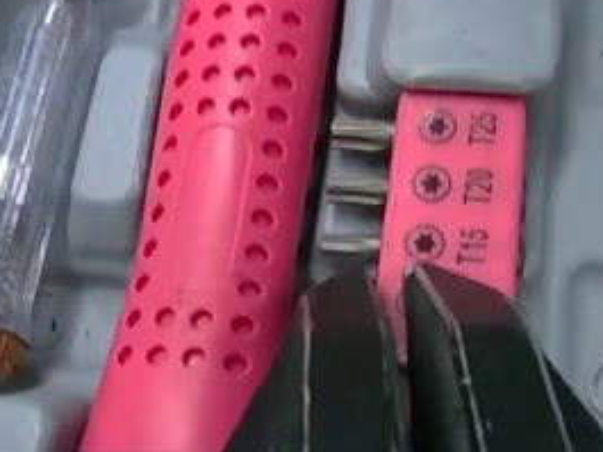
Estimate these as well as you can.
1. Quick one: depth of the point at [504, 10]? I need it in inches.
4.3
2. Camera-to-pink driver at [230, 189] range? I need it in inches.
4.2
3. Estimate the distance from the camera to the bit strip at [460, 176]. I need it in inches.
4.1
4. Tell me the distance between the point at [438, 96] and the bit strip at [460, 176]. I need it in inches.
0.4
5. Tell me the distance between the pink driver at [230, 189] and the point at [456, 44]. I need it in inches.
1.3
6. Does the point at [415, 296] fall at a range of less than 8.8 inches from the camera? (yes/no)
yes
